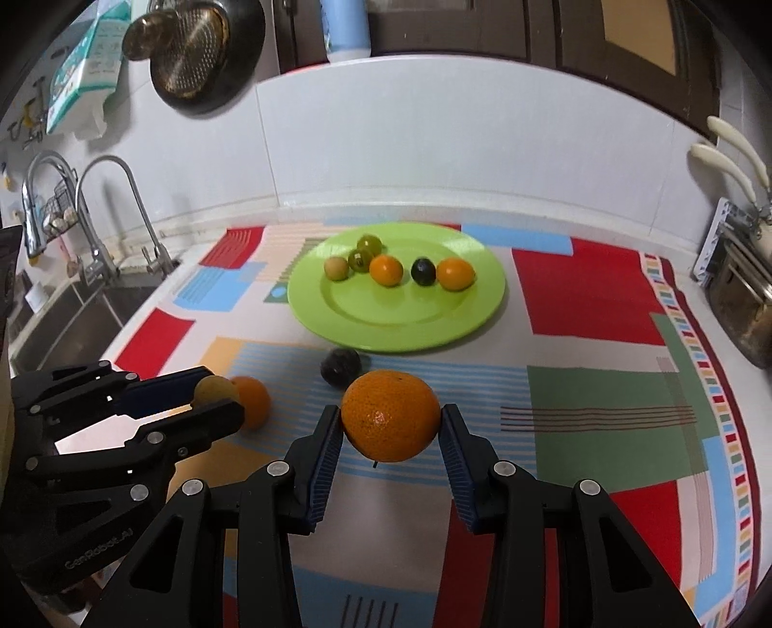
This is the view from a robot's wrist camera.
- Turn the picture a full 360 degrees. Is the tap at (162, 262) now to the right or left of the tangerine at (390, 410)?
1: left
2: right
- 1: left
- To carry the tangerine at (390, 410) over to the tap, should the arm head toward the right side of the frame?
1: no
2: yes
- 1: no
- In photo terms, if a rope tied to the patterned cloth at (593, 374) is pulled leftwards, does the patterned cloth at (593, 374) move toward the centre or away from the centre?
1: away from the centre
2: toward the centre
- 2: toward the centre
